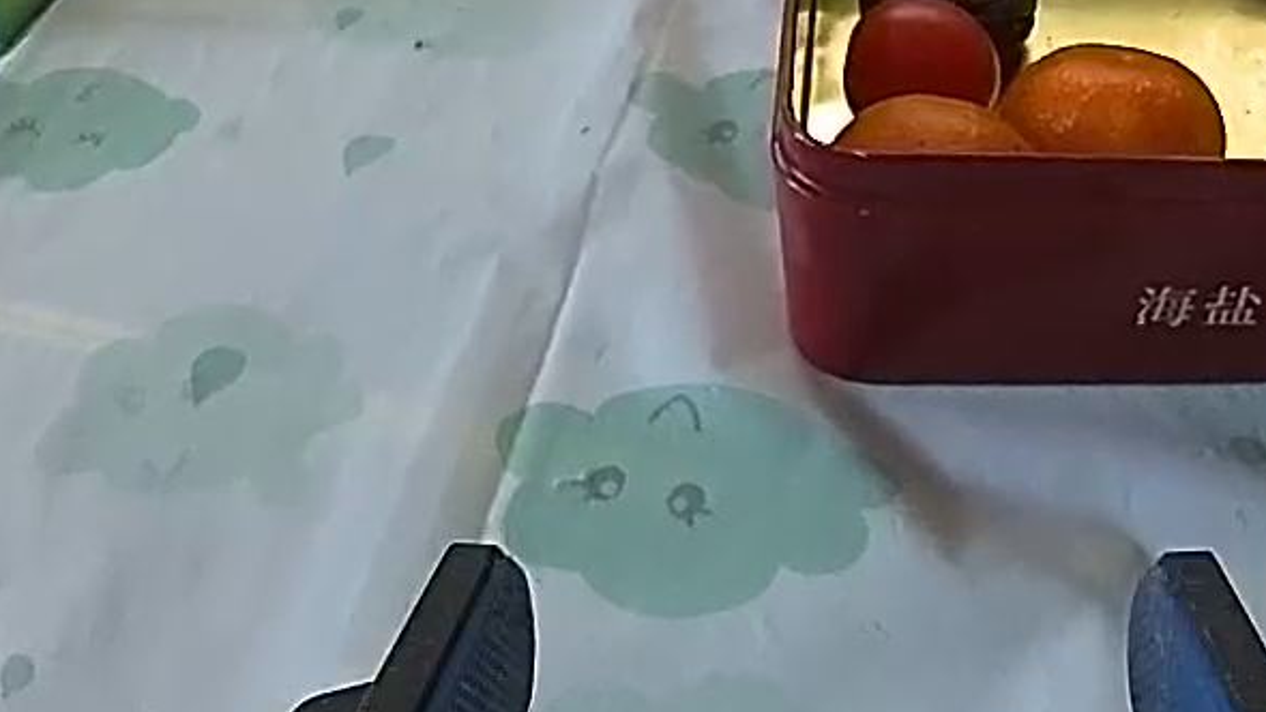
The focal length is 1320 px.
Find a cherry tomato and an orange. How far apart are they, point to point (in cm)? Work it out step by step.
Cherry tomato: at (906, 41), depth ≈ 25.4 cm
Orange: at (1086, 99), depth ≈ 23.2 cm
Difference across the image ≈ 3.4 cm
Depth difference = 25.4 - 23.2 = 2.2 cm
Distance = √(difference across the image² + depth difference²) = √(3.4² + 2.2²) = 4.0 cm
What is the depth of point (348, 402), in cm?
22.9
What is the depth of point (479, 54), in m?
0.301
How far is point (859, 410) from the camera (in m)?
0.226
